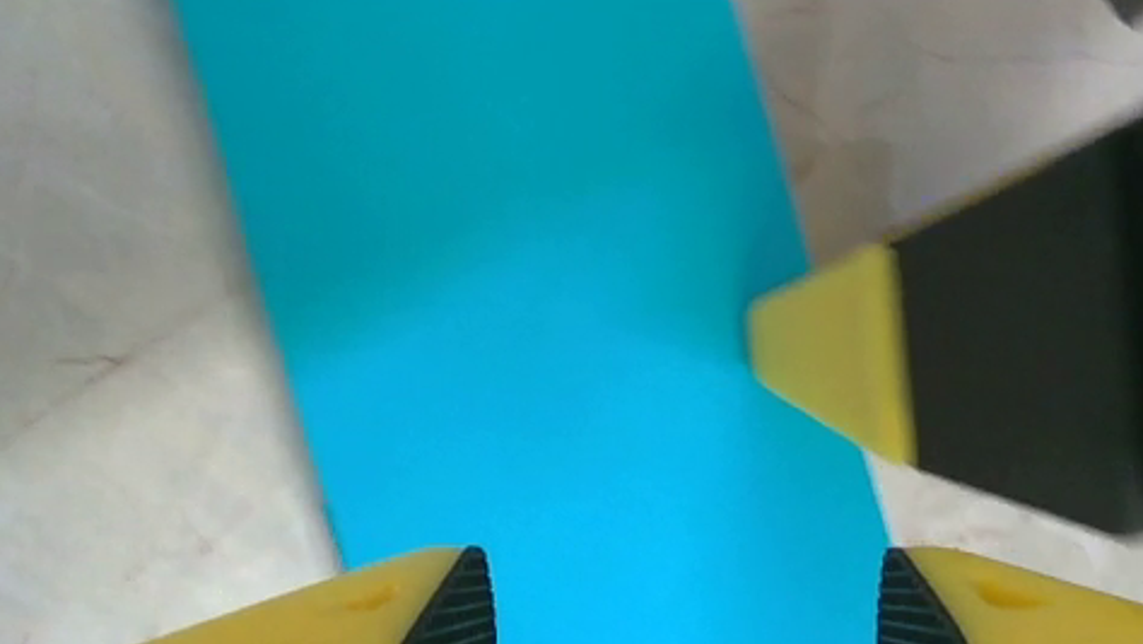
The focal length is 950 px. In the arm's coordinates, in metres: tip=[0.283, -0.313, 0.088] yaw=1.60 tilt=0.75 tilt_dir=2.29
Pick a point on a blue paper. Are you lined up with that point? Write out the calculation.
Blue paper: pixel (461, 27)
Spot straight below the gripper: (418, 459)
Offset right in the picture ≈ 0.007 m
Offset up in the picture ≈ 0.069 m
Picture right, in the arm's axes = (cos(yaw), sin(yaw)) = (cos(1.60), sin(1.60)) = (-0.029, 1.000)
Picture up, in the arm's axes = (-sin(yaw), cos(yaw)) = (-1.000, -0.029)
Move = offset right × picture right + offset up × picture up = 0.007 × (-0.029, 1.000) + 0.069 × (-1.000, -0.029) = (-0.069, 0.005) m
New position = tip + move = (0.283, -0.313) + (-0.069, 0.005) = (0.214, -0.308) m
Length of the move = √((-0.069)² + 0.005²) = 0.069 m
Lined up (within 0.02 m)? 0.069 ≥ 0.02, so no
